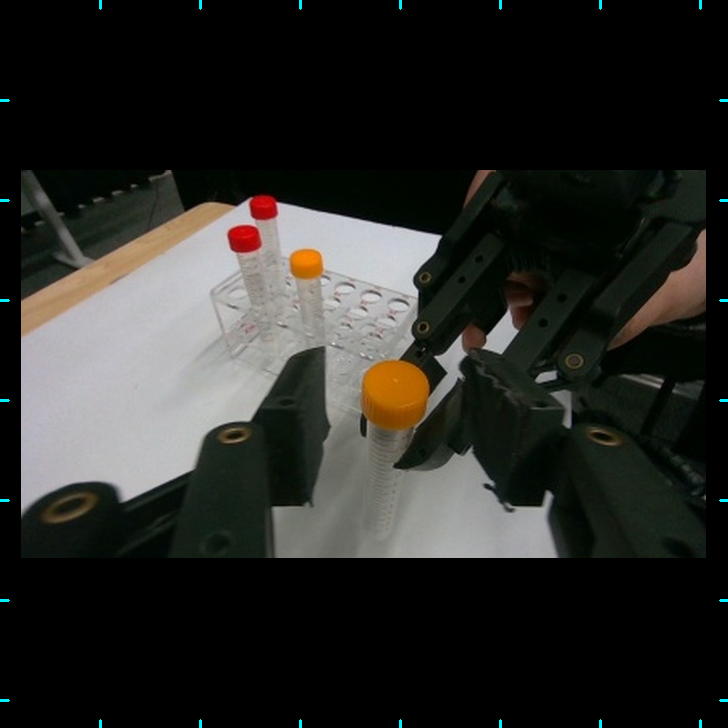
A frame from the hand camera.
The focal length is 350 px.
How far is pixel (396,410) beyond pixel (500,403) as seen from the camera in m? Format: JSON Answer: {"answer_m": 0.025}
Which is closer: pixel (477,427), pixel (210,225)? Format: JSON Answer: {"answer": "pixel (477,427)"}
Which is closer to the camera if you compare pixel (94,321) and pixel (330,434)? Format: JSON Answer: {"answer": "pixel (330,434)"}
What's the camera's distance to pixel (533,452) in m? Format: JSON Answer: {"answer_m": 0.072}
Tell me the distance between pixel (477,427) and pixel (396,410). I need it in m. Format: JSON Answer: {"answer_m": 0.023}
